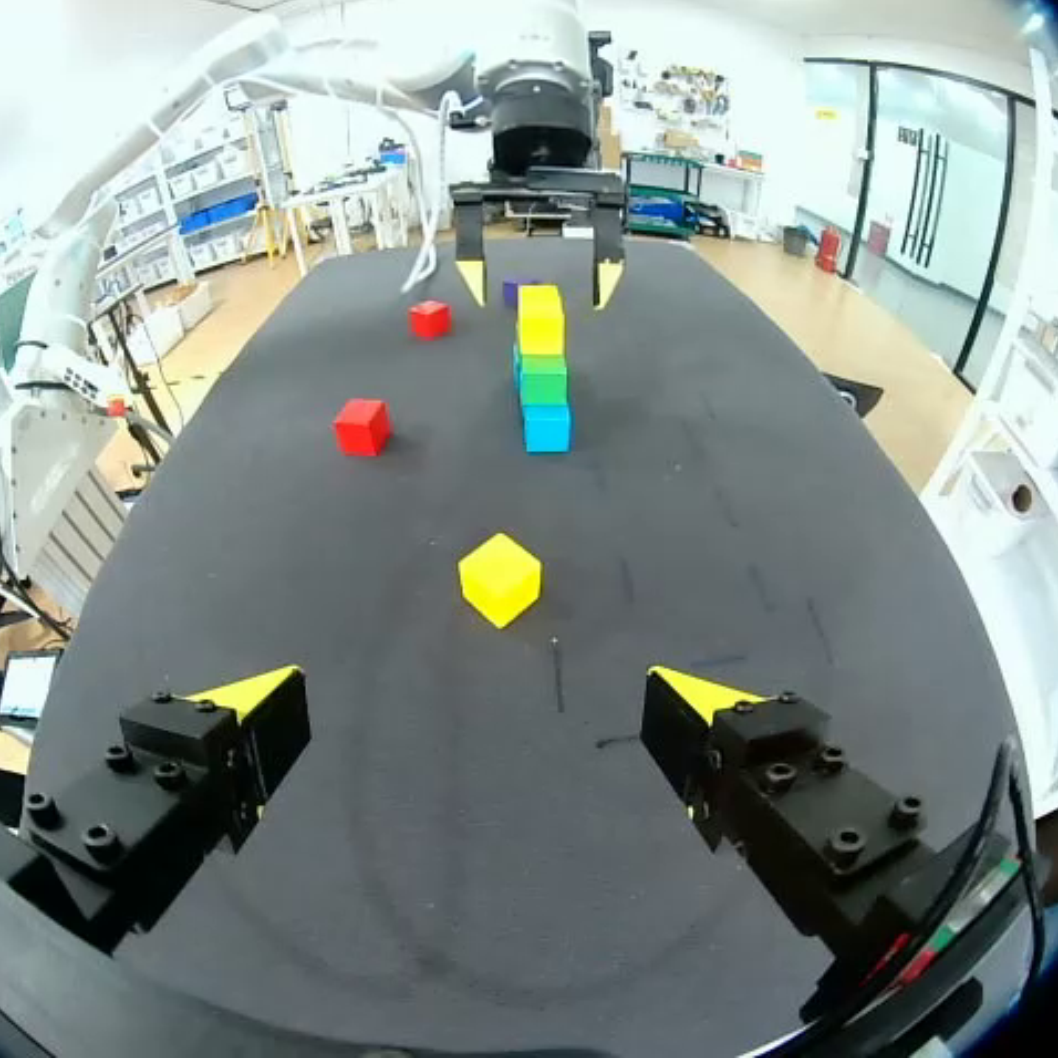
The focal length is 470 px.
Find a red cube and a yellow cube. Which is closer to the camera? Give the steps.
Red cube: at (361, 426), depth ≈ 32.0 cm
Yellow cube: at (501, 576), depth ≈ 22.4 cm
Depths: 22.4 < 32.0
Closer: yellow cube
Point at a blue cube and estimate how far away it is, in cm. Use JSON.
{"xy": [545, 421], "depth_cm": 31.4}
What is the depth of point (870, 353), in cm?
199.4
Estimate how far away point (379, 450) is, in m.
0.343
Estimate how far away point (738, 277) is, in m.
2.642
